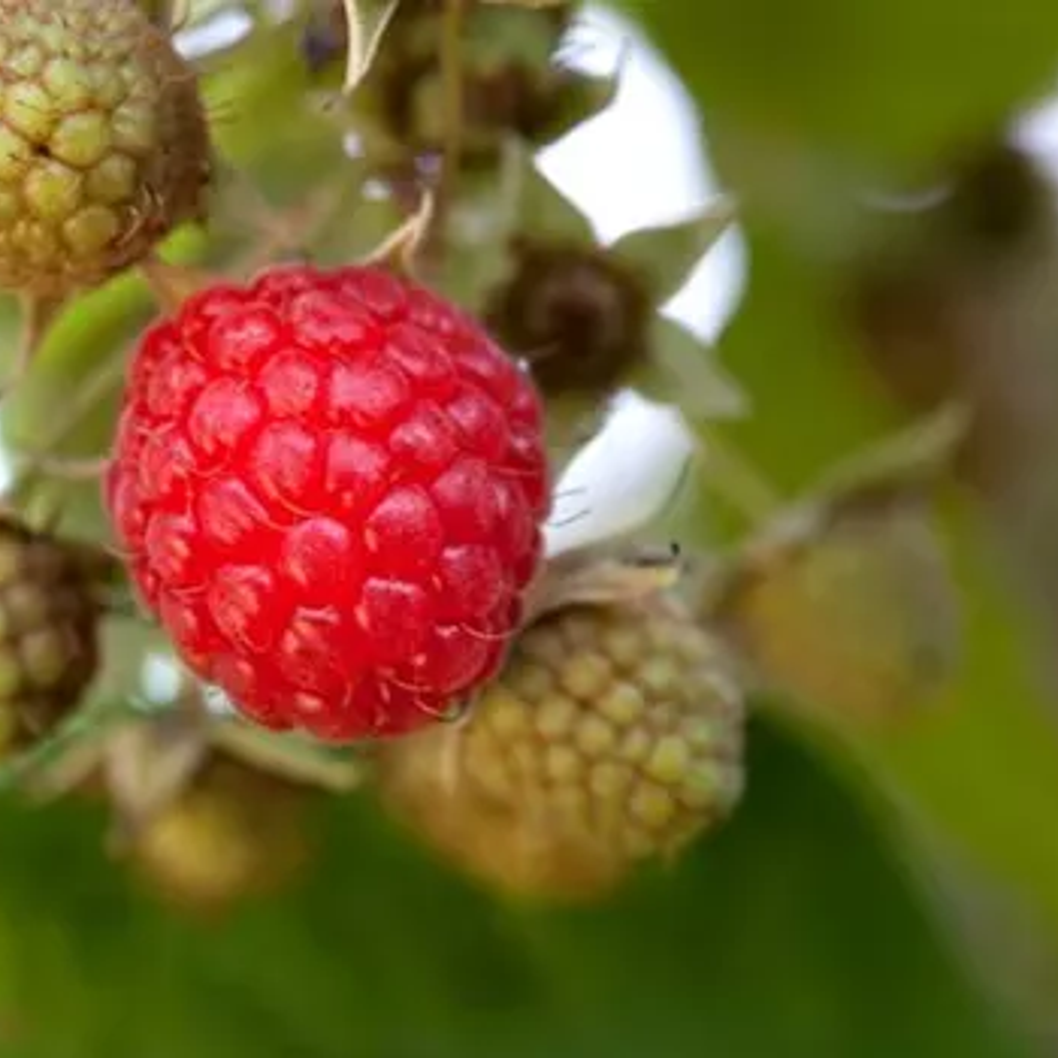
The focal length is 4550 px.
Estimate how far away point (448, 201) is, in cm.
20.8
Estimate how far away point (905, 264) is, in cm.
28.2
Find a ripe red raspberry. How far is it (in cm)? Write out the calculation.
Pixel: (331, 497)
Edges: (258, 279), (409, 726)
Size in the image = √((409 - 258)² + (726 - 279)²) = 472 px
Physical size ≈ 2.0 cm
Distance = focal length × physical size / size in the image = 4550 × 2.0 / 472 = 19.3 cm
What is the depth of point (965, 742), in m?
0.29
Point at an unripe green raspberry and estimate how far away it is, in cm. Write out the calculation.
Pixel: (581, 754)
Edges: (427, 838), (723, 672)
Size in the image = √((723 - 427)² + (838 - 672)²) = 339 px
Physical size ≈ 1.5 cm
Distance = focal length × physical size / size in the image = 4550 × 1.5 / 339 = 20.1 cm
